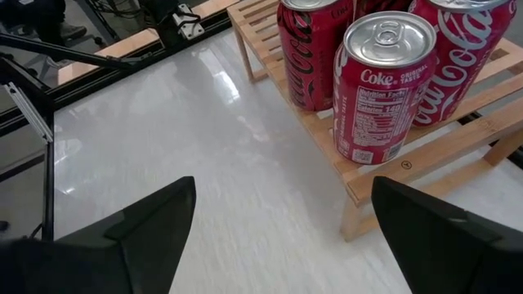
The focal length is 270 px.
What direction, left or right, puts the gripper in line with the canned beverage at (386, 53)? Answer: right
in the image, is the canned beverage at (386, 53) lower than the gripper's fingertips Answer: no
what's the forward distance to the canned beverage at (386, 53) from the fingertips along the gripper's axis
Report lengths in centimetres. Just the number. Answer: 7.7
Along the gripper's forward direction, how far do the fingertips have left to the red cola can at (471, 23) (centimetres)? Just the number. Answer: 9.4
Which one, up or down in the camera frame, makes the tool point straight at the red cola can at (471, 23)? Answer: up
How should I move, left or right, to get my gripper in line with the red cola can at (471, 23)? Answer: right
